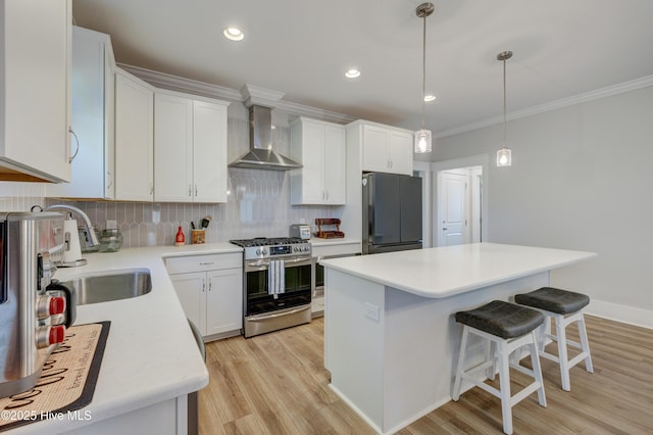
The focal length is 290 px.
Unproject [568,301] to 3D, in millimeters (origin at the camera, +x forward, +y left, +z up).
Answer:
(2133, -1755, -610)

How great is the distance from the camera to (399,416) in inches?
68.6

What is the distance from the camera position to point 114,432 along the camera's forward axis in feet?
2.06

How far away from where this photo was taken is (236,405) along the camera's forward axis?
193 centimetres

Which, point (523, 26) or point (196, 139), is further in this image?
point (196, 139)

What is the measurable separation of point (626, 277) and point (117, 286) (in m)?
4.88

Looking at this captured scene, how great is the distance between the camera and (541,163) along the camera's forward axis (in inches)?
155

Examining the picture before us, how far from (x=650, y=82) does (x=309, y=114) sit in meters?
3.75

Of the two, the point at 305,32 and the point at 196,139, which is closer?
the point at 305,32

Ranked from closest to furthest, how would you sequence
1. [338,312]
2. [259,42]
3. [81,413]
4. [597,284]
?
[81,413]
[338,312]
[259,42]
[597,284]

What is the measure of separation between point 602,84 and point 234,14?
388 cm

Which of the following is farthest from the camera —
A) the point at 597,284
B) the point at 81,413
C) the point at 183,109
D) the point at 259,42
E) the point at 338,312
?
the point at 597,284

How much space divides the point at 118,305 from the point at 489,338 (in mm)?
1960

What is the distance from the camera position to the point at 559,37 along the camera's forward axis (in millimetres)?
2363

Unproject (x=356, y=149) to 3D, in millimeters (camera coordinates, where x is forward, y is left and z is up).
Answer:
(3828, -391, 882)

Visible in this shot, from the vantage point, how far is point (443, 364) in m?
1.94

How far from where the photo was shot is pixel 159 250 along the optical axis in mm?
2721

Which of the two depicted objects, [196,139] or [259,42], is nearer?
[259,42]

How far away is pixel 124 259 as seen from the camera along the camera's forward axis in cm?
220

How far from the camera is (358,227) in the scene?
3.78 m

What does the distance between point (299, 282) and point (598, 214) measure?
3579 millimetres

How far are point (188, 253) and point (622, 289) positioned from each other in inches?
183

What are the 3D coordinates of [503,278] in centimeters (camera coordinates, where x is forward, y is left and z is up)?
(166, -100, -34)
